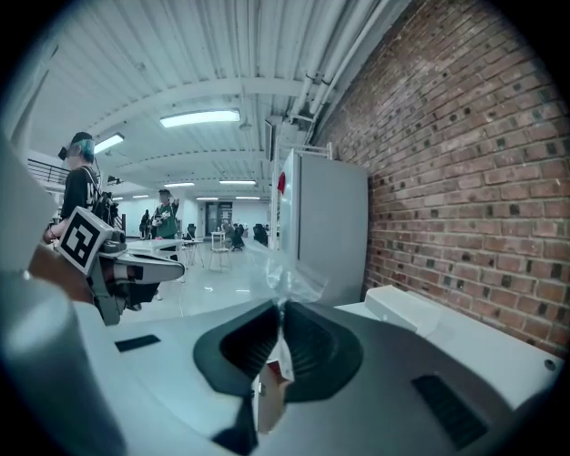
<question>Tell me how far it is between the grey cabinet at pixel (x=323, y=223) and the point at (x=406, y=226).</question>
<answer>approx 18.8 inches</answer>
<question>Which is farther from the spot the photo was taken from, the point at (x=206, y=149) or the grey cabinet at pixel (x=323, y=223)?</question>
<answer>I'd go with the point at (x=206, y=149).</answer>
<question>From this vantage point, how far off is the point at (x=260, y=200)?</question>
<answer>It's 161.9 inches away.</answer>
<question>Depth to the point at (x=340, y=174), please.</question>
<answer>It's about 31.9 inches away.</answer>
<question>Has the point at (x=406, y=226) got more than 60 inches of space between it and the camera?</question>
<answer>no</answer>
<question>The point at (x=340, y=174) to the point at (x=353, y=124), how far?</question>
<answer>Approximately 28.7 inches.</answer>
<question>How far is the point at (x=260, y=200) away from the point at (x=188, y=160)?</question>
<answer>Just about 90.4 inches.</answer>
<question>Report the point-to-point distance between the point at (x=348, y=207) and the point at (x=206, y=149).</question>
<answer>My estimate is 141.1 inches.</answer>
